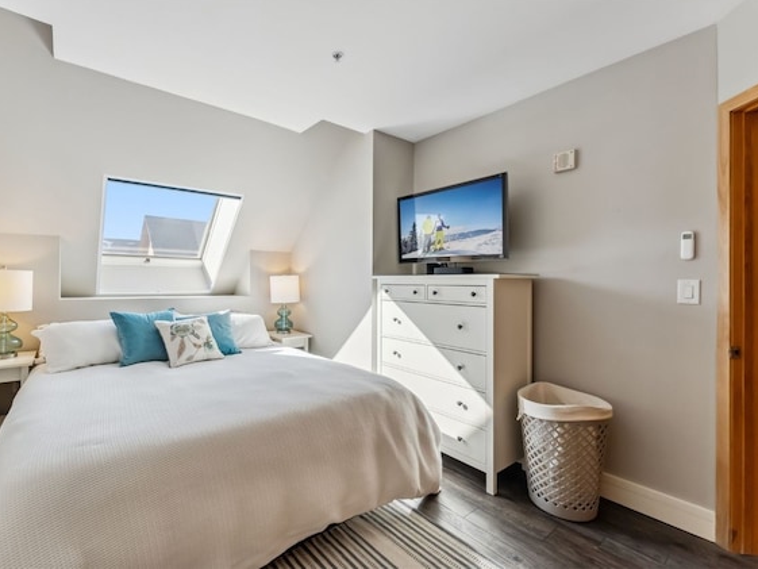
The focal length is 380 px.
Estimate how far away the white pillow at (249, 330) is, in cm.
307.4
